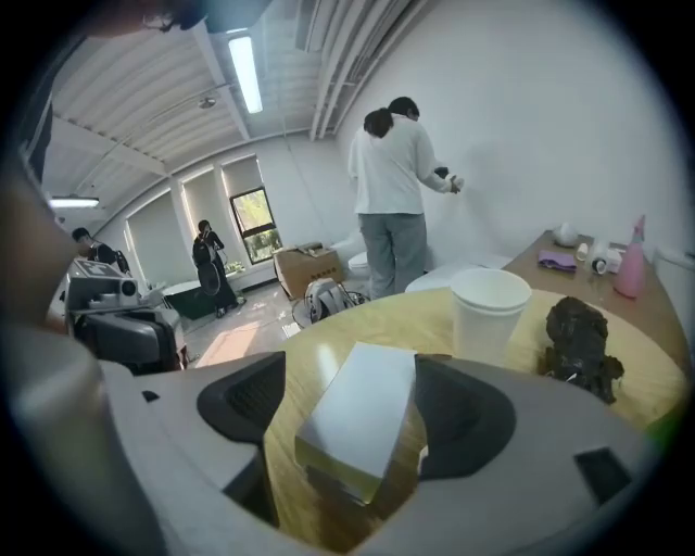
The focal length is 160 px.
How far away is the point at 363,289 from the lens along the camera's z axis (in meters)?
1.82

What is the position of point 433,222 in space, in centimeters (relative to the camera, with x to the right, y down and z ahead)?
(74.0, -49.5, 137.7)

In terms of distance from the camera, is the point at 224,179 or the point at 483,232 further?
the point at 224,179

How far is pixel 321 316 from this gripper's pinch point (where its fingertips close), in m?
1.19

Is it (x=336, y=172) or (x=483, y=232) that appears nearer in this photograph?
(x=483, y=232)

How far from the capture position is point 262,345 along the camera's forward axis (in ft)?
4.03

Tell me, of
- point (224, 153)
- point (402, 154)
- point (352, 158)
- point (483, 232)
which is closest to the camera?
point (402, 154)

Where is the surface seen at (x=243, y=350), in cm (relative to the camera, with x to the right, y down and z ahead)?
(-94.9, 64.5, 120.6)

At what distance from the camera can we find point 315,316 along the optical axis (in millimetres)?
1243

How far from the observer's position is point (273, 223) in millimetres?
2799

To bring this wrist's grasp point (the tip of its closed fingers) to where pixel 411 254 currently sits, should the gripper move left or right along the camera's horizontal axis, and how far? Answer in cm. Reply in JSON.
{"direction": "right", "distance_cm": 32.6}

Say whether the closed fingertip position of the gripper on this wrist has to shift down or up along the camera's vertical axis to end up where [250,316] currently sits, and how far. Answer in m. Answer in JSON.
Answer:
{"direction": "down", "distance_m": 0.445}

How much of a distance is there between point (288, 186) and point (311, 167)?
1.712 ft

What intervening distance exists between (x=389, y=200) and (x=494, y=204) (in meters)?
0.72

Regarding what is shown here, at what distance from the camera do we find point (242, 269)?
271.9 cm

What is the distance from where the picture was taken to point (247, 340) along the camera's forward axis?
1.34 metres

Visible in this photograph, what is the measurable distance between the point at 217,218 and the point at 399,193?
3.16 m

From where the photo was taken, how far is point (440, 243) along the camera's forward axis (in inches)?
55.11

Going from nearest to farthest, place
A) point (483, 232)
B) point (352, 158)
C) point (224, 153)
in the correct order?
point (352, 158) → point (483, 232) → point (224, 153)

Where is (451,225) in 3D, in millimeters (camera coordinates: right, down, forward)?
(812, -421, 1211)

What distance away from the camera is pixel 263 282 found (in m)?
2.82

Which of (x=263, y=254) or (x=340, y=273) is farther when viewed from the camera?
(x=263, y=254)

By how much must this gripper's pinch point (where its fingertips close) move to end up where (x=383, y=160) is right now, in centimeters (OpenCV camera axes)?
(16.0, -62.7, 60.1)

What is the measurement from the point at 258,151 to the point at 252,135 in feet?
1.07

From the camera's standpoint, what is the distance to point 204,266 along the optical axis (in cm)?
173.2

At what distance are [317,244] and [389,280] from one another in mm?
1785

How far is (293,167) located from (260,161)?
615 mm
